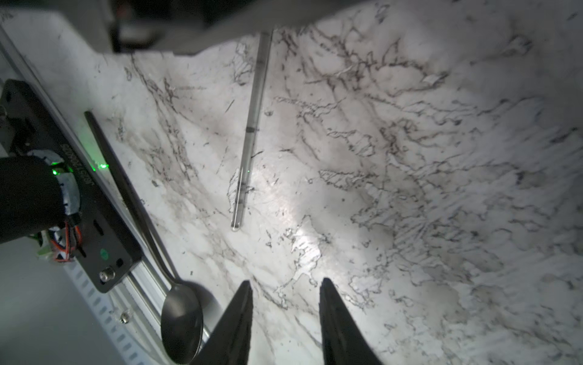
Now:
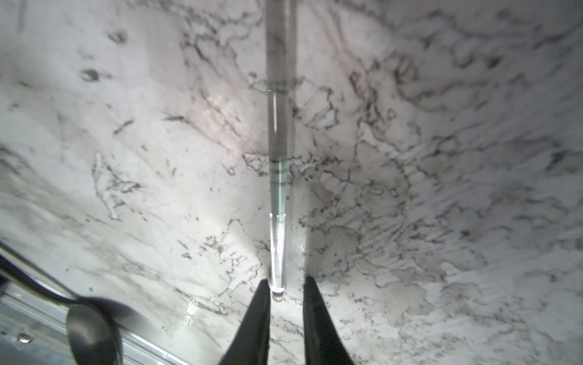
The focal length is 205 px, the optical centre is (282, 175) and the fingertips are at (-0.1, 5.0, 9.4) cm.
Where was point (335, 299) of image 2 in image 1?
[379, 296]
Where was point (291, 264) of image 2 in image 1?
[344, 256]
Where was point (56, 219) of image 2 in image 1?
[195, 211]
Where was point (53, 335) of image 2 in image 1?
[143, 320]
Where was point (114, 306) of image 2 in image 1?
[202, 291]
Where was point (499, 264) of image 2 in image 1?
[514, 266]
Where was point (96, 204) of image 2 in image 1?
[224, 201]
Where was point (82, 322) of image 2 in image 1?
[177, 300]
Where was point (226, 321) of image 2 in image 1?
[285, 317]
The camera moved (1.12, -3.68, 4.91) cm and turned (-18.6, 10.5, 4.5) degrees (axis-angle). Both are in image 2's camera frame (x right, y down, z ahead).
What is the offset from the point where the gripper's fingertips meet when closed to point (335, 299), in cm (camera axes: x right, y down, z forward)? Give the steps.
Match in image 1: (379, 296)
Lens distortion: small
Corrected for the turn = (379, 296) rotated by (18.6, -10.5, -4.5) degrees = (333, 209)
Shift in y = 209 - 299 = -90 px
Pixels from centre = 209 - 175 = 34 px
Depth = (focal length * move down - pixels from centre * move ahead) / shift = (205 * (-3.68) - 34 * 4.91) / (-90) = (-754.4 - 166.94) / (-90) = -921.34 / (-90) = 10.2 cm
Right of the camera: about 2.6 cm
Down from the camera: about 5.8 cm
Offset = (right, down, depth) - fingertips = (2.6, 5.8, 10.2) - (-0.1, 5.0, 9.4) = (2.7, 0.8, 0.8) cm
Is that point where the fingertips would close? maybe
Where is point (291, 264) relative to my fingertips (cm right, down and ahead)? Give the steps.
Match in image 1: (344, 256)
Lens distortion: small
Corrected for the turn = (344, 256) rotated by (18.6, -10.5, -4.5) degrees = (305, 181)
Shift in y = 181 - 264 = -83 px
Pixels from centre = 181 - 175 = 6 px
Depth = (focal length * move down - pixels from centre * move ahead) / shift = (205 * (-3.68) - 6 * 4.91) / (-83) = (-754.4 - 29.46) / (-83) = -783.86 / (-83) = 9.4 cm
Right of the camera: about 0.4 cm
Down from the camera: about 3.8 cm
Offset = (right, down, depth) - fingertips = (0.4, 3.8, 9.4) - (-0.1, 5.0, 9.4) = (0.5, -1.2, 0.0) cm
Is that point where the fingertips would close? maybe
